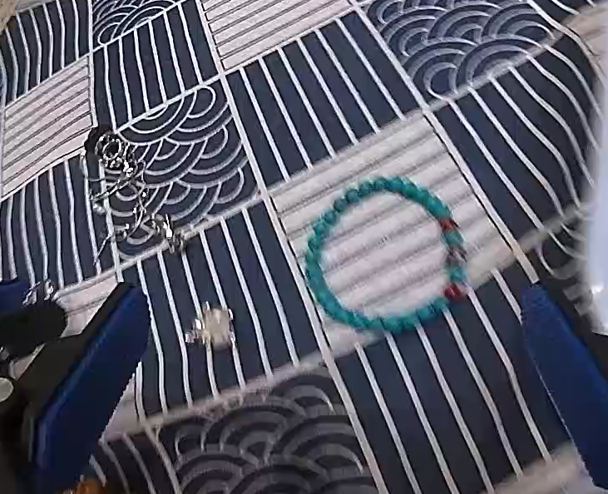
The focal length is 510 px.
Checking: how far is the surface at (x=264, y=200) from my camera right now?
About 8.3 inches
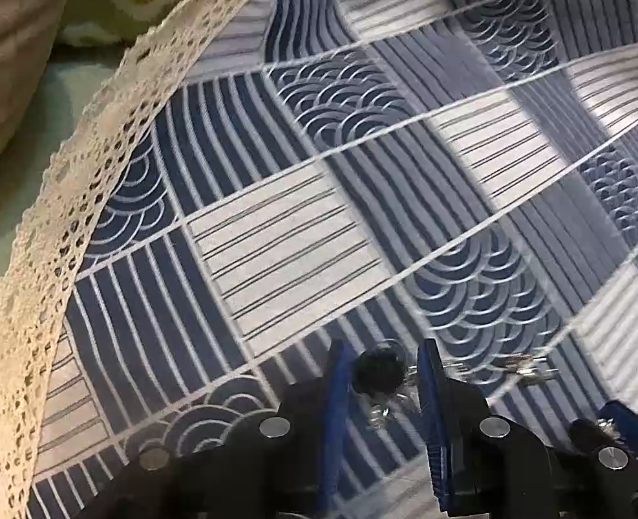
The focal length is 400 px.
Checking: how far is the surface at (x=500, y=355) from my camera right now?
About 6.8 inches
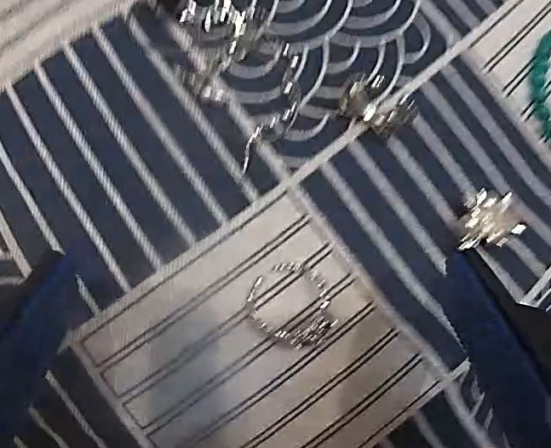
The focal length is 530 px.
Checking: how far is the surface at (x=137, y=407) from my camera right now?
About 5.2 inches
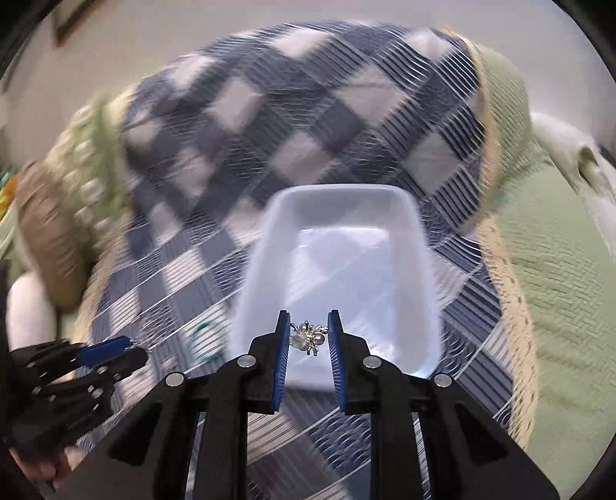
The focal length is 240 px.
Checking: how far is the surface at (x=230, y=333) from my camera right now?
About 8.9 inches
